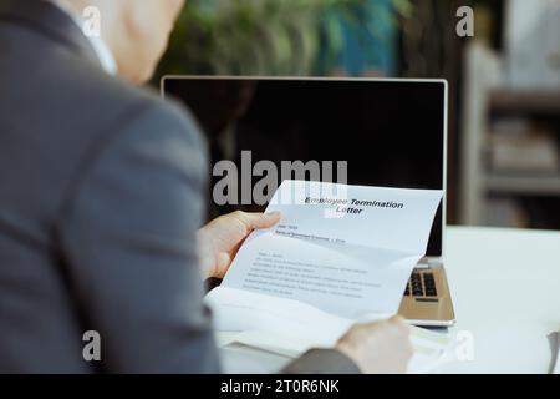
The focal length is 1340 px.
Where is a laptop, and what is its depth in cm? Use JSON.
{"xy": [339, 139], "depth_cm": 145.7}
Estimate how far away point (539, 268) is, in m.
1.448
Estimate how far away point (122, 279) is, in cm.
91.2
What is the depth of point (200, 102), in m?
1.503
